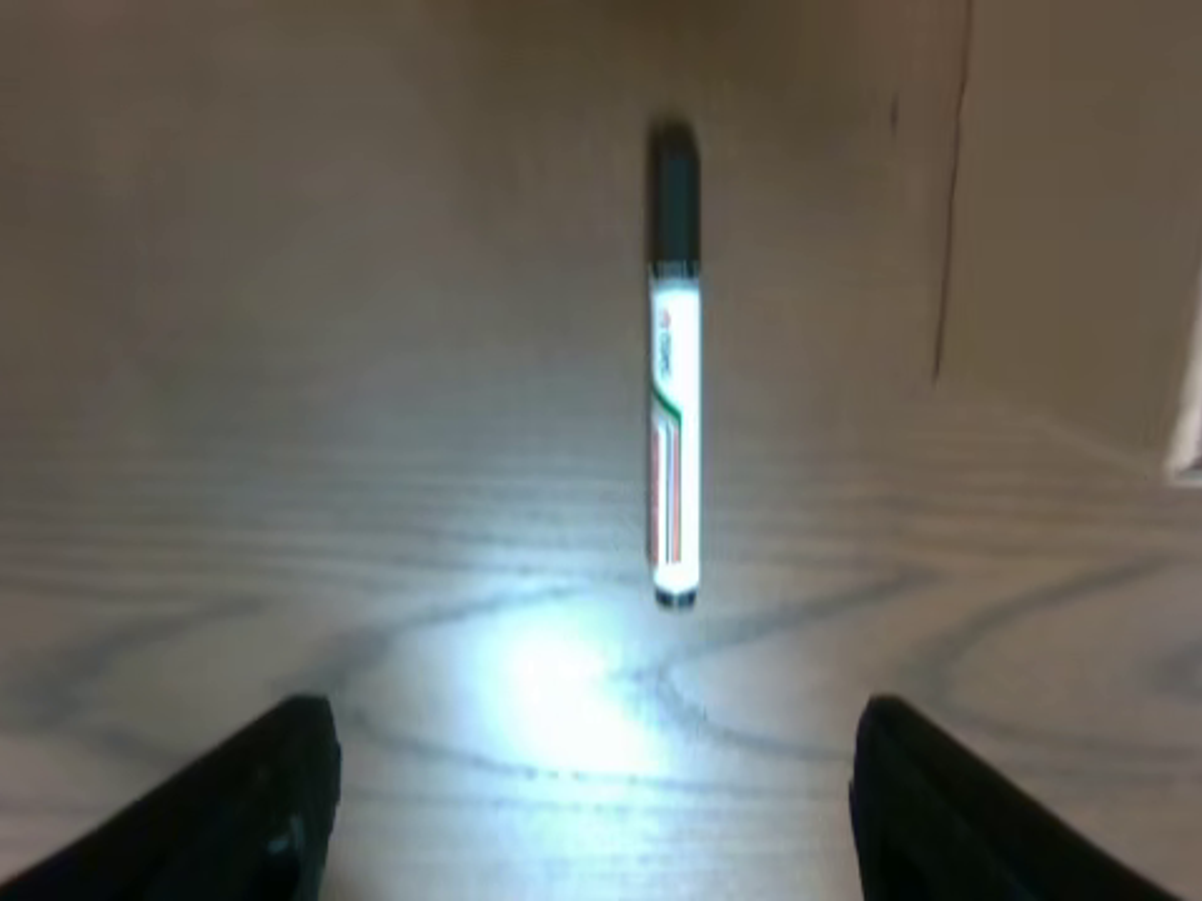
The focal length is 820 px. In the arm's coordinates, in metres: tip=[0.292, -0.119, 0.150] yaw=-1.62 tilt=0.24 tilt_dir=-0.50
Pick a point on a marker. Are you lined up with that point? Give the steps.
Marker: at (674, 161)
Spot straight below the gripper: (527, 435)
Error right in the image ≈ 0.040 m
Error up in the image ≈ 0.079 m
Image right, in the arm's axes = (cos(yaw), sin(yaw)) = (cos(-1.62), sin(-1.62)) = (-0.049, -0.999)
Image up, in the arm's axes = (-sin(yaw), cos(yaw)) = (0.999, -0.049)
Move = error right * image right + error up * image up = 0.040 * (-0.049, -0.999) + 0.079 * (0.999, -0.049) = (0.077, -0.044) m
New position = tip + move = (0.292, -0.119) + (0.077, -0.044) = (0.369, -0.163) m
Distance to move = sqrt(0.077^2 + (-0.044)^2) = 0.089 m
Lined up (within 0.02 m)? 0.089 >= 0.02, so no
